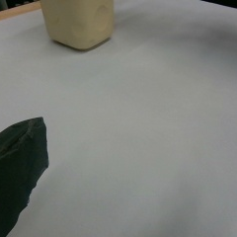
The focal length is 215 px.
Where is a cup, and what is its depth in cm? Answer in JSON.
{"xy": [80, 23], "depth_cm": 28.1}
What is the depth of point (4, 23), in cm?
37.2
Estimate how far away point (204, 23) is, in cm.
42.8
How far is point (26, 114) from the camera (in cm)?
21.7
